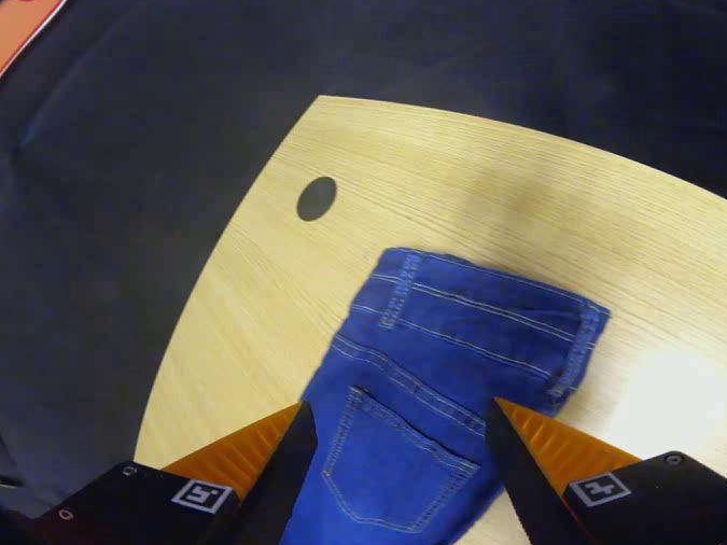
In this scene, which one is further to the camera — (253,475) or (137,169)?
(137,169)

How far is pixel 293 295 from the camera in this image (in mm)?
305

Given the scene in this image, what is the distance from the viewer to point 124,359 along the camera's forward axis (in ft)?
1.191

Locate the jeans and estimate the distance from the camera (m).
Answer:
[431, 385], 0.198 m

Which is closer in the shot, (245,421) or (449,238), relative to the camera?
(449,238)

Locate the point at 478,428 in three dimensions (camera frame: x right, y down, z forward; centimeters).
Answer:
(6.4, 10.2, 17.2)

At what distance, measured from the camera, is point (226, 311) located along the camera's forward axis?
0.358m

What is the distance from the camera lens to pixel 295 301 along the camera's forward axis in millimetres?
302

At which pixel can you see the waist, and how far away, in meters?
[486,294], 0.200 meters

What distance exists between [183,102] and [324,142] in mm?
166

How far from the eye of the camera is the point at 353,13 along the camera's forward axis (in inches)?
12.07

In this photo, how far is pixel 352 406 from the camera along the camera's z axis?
0.736 ft

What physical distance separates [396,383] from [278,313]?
0.144 metres

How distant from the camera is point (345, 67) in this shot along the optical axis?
14.84 inches

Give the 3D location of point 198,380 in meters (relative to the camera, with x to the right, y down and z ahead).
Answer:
(-0.196, 0.144, 0.356)

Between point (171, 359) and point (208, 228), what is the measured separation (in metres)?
0.208

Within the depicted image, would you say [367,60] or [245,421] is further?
[367,60]

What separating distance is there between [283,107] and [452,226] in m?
0.278

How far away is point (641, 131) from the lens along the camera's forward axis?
0.483m
